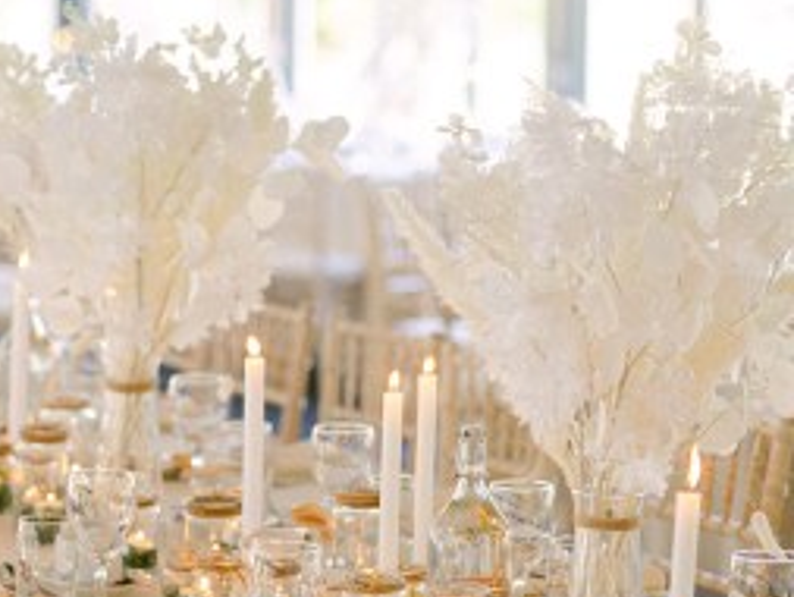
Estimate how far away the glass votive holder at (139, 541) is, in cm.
404.7
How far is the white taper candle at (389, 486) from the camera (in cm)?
359.2
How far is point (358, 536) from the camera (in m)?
3.78
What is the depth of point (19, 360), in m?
4.65
